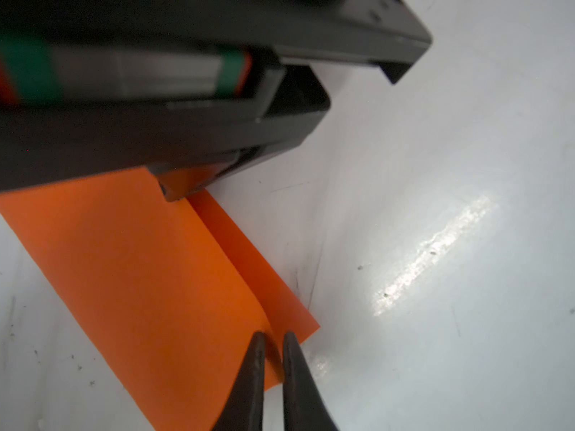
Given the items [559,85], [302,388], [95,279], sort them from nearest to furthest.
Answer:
[302,388] → [559,85] → [95,279]

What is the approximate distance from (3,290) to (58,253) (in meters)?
0.06

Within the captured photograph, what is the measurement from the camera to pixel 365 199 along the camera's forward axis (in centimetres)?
11.1

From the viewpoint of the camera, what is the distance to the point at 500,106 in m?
0.10

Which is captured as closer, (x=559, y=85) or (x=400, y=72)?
(x=400, y=72)

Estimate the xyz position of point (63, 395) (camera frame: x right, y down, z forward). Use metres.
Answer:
(-0.131, 0.098, 0.136)

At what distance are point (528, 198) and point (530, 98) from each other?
0.124 ft

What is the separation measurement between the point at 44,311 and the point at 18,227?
0.159 ft

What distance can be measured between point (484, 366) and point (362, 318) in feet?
0.17

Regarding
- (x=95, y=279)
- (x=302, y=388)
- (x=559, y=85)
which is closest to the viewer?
(x=302, y=388)

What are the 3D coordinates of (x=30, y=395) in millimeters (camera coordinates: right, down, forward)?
(-155, 101, 138)

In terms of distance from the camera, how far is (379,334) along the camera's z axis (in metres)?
0.11

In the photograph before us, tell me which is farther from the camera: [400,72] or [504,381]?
[504,381]

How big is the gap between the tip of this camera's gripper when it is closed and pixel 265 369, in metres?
0.01

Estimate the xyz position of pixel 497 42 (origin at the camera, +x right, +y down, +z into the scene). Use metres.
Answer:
(0.086, -0.066, 0.102)

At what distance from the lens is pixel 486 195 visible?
106mm

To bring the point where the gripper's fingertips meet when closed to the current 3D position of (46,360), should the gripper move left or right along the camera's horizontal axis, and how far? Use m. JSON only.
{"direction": "left", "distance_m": 0.136}

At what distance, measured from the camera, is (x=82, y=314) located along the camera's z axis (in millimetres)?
122

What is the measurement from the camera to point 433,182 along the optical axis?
108 mm

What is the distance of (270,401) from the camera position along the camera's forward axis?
0.12 m

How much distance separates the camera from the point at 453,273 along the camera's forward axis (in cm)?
10.9

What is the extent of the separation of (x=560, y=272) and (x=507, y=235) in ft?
0.08

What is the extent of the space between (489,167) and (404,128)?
0.04m

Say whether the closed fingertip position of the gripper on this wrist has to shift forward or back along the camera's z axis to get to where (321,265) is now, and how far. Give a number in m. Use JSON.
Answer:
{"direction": "forward", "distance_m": 0.020}

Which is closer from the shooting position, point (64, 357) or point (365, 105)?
point (365, 105)

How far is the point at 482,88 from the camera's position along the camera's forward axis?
104mm

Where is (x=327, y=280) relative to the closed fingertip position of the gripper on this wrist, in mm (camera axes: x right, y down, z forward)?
(25, -20, 20)
